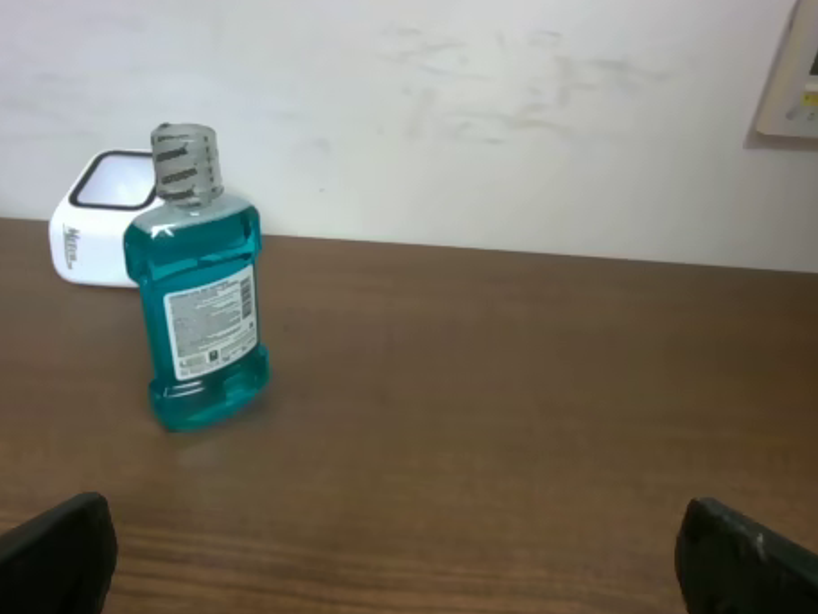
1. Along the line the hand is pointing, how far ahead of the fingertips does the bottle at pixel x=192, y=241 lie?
22.0 centimeters ahead.
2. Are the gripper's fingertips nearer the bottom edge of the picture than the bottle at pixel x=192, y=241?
Yes.
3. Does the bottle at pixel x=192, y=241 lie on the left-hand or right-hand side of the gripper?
Left.
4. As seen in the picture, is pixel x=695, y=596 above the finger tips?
No.
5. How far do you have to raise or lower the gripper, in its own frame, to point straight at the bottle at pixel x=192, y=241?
It's 2.2 centimeters down in the gripper's frame.
